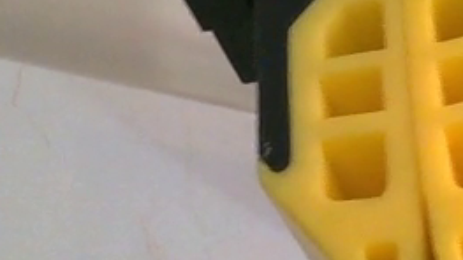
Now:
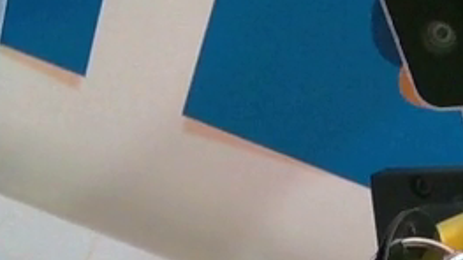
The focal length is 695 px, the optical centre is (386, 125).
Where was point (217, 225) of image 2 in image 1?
[147, 38]
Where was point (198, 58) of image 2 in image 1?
out of view
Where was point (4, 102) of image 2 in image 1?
out of view
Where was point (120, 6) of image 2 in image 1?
out of view
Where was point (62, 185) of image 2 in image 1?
out of view
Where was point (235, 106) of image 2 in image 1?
out of view
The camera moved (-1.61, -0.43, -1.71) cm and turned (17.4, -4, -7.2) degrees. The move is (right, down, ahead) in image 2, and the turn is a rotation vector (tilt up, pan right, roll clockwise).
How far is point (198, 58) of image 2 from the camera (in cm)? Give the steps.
Same point in image 1: out of view, so can't triangulate
Estimated depth ≈ 70.6 cm
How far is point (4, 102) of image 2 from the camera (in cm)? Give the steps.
Same point in image 1: out of view, so can't triangulate
Estimated depth ≈ 74.5 cm
